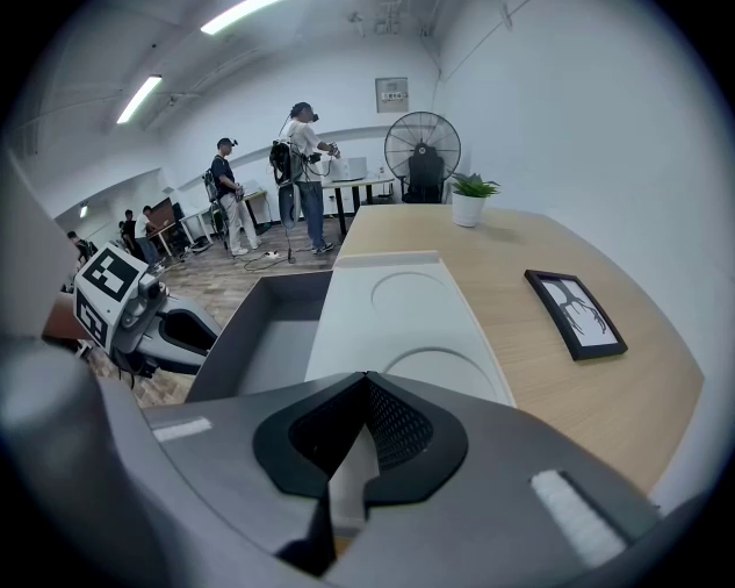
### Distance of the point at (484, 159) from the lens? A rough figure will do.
1138 mm from the camera.

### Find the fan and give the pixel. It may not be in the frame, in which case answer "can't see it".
(422, 148)

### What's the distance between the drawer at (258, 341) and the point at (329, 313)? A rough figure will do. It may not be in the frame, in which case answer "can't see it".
~137 mm

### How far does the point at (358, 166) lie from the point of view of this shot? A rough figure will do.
1673 mm or so.

